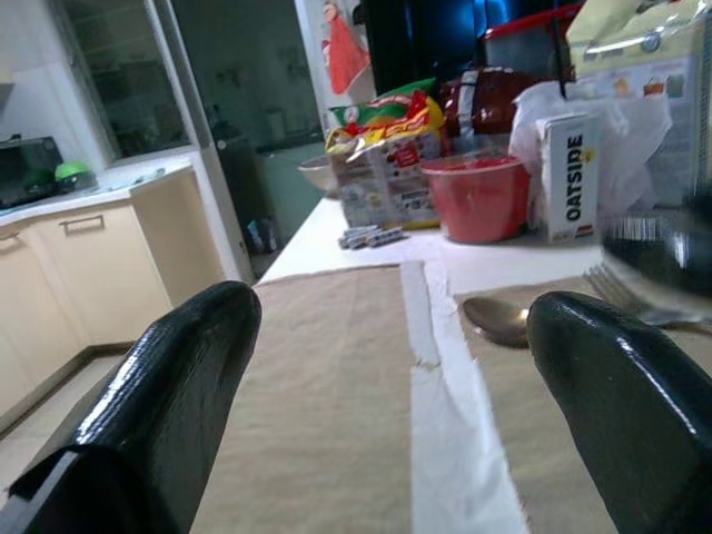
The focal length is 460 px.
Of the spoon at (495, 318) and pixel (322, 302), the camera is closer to the spoon at (495, 318).
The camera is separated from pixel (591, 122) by 39 centimetres.
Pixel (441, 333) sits 33 centimetres from the camera.
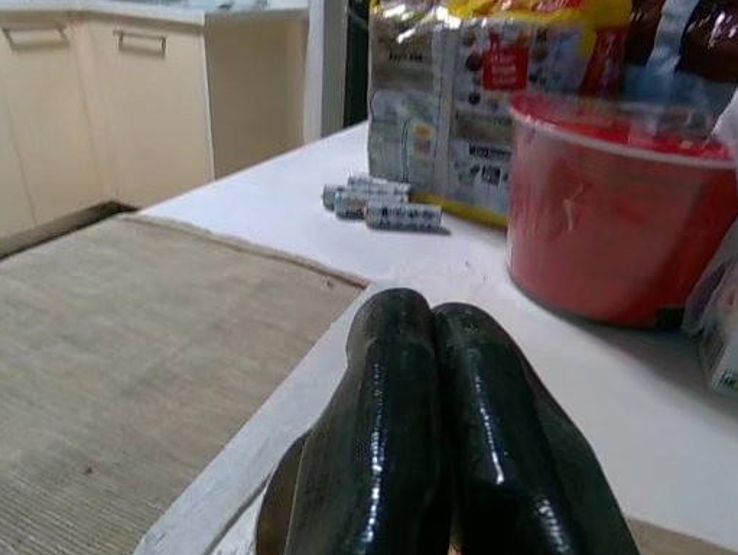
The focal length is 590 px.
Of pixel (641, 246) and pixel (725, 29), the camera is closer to pixel (641, 246).
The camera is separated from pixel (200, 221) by 34 centimetres.
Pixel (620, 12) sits 33 centimetres from the camera.
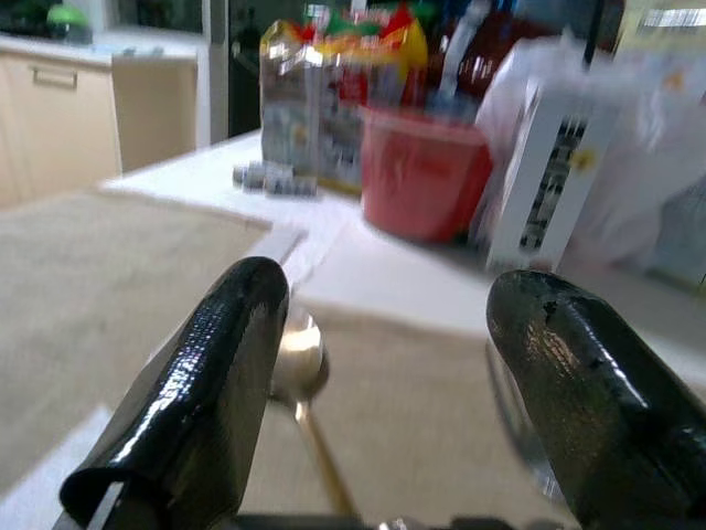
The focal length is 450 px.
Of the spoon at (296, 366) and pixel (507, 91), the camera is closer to the spoon at (296, 366).
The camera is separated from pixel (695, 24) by 28 centimetres.
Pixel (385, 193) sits 33 centimetres from the camera.
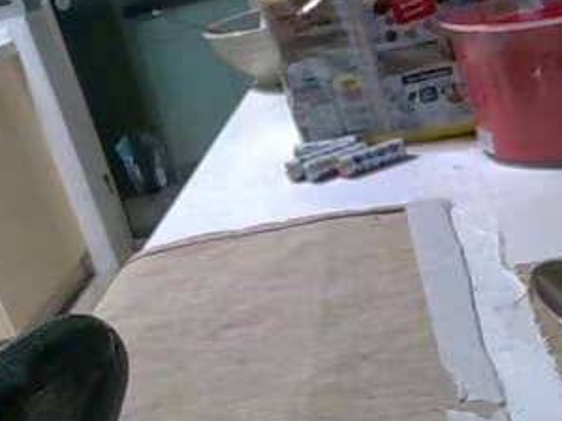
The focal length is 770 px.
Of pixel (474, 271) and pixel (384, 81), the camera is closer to pixel (474, 271).
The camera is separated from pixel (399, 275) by 35 centimetres.
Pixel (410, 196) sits 44 centimetres from the camera.
